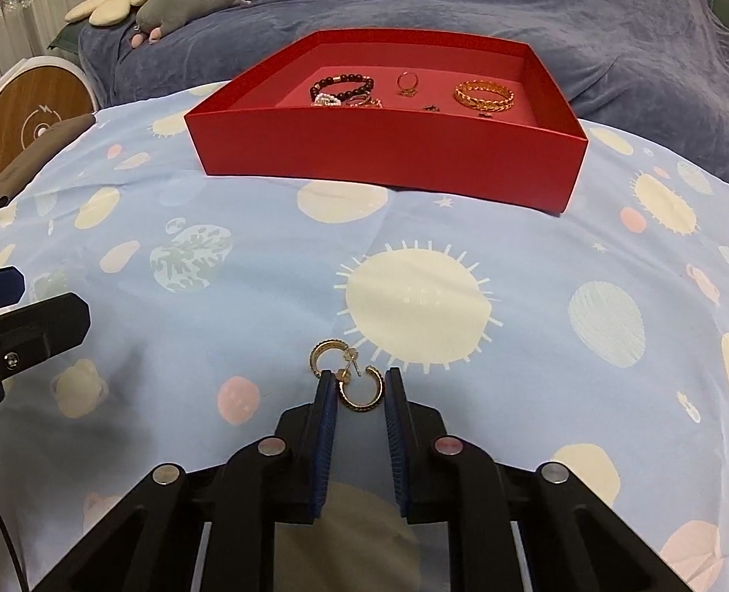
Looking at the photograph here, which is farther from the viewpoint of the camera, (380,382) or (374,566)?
(380,382)

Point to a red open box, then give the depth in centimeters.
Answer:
[387,158], 18.0 centimeters

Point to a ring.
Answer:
[407, 84]

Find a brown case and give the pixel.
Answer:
(39, 158)

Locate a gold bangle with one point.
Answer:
(484,97)

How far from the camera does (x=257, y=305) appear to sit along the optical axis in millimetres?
152

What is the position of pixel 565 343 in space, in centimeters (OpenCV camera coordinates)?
(8.7, 2.1, 13.3)

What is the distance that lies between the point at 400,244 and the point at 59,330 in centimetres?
15.0

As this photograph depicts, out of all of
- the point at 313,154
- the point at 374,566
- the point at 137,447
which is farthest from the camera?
the point at 313,154

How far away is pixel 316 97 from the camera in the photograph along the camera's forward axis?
0.846 ft

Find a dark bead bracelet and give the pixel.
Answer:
(341, 84)

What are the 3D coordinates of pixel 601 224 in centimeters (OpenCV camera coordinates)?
(14.2, -4.2, 17.2)

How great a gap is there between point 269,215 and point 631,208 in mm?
233

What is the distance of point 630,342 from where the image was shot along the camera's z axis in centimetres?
12.9

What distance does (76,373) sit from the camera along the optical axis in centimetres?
13.1

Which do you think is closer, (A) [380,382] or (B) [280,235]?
(A) [380,382]

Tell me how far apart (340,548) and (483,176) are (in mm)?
181

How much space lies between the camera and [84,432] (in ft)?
0.372

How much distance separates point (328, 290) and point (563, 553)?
0.133 metres

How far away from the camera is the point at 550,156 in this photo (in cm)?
14.9

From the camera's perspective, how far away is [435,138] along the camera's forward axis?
0.162 m

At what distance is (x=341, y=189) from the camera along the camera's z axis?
0.197 m
